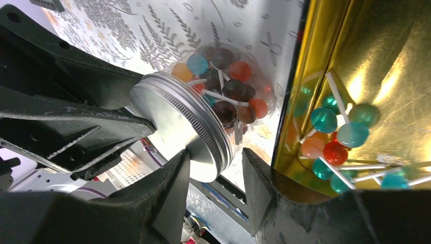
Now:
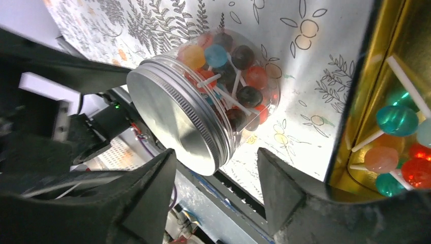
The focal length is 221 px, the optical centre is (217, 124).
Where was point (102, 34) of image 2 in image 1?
[112, 56]
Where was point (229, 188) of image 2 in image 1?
[241, 200]
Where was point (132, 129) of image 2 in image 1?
[141, 141]
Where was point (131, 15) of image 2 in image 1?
[144, 44]
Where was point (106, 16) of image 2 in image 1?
[117, 41]
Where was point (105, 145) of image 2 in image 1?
[115, 158]
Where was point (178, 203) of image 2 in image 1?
[186, 208]
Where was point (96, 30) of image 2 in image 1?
[106, 52]
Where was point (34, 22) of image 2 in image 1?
hidden
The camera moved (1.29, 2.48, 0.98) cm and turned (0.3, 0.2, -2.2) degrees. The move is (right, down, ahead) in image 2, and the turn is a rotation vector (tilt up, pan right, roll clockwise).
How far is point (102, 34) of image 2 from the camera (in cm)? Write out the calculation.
Match in image 1: (112, 56)
Lens distortion: small
Corrected for the turn = (112, 56) rotated by (-0.3, -0.2, 2.2) degrees = (114, 53)
Shift in y = 53 - 34 = 19 px
Pixels from centre = 53 - 124 = -71 px
Depth = (focal length × move down - pixels from centre × move ahead) / shift = (221 × 2.48 - (-71) × 0.98) / 19 = (548.08 - (-69.58)) / 19 = 617.66 / 19 = 32.5 cm
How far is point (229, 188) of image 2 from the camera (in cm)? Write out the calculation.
Match in image 1: (241, 200)
Lens distortion: small
Corrected for the turn = (241, 200) rotated by (-0.3, -0.2, 2.2) degrees = (237, 202)
Shift in y = 202 - 188 = 14 px
Pixels from centre = 202 - 124 = 78 px
Depth = (focal length × move down - pixels from centre × move ahead) / shift = (221 × 2.48 - 78 × 0.98) / 14 = (548.08 - 76.44) / 14 = 471.64 / 14 = 33.7 cm
